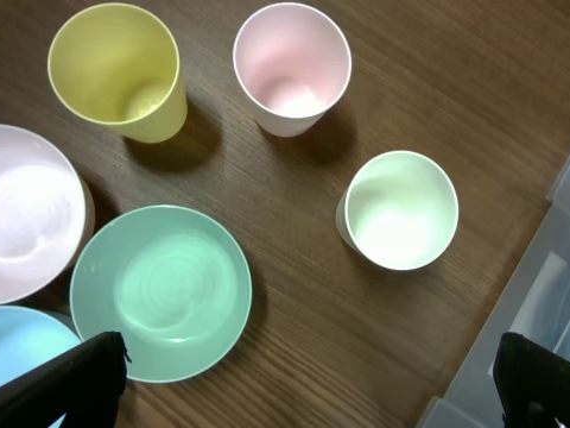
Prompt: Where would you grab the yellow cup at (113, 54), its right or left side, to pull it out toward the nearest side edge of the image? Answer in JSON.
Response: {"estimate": "left"}

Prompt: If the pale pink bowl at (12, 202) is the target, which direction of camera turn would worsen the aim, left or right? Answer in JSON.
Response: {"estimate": "right"}

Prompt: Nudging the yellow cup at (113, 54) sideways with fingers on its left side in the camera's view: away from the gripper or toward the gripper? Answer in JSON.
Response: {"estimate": "toward the gripper"}

